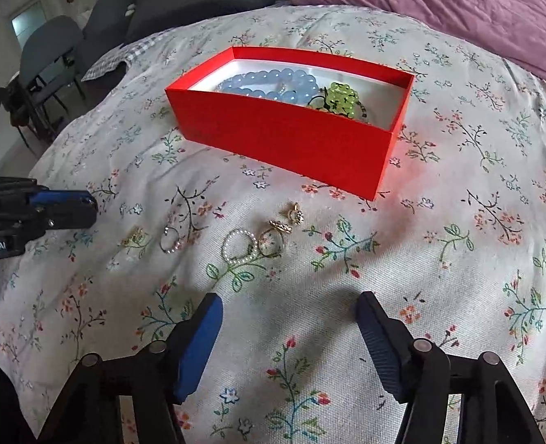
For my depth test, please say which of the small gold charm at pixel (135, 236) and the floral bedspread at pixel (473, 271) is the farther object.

The small gold charm

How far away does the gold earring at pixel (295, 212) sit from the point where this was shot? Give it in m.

0.152 m

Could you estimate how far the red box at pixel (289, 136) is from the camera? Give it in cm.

15.0 cm

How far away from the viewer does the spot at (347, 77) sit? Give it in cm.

17.3 cm

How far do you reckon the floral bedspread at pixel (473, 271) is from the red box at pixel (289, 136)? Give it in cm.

13.7 cm

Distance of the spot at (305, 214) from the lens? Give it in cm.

15.0 cm

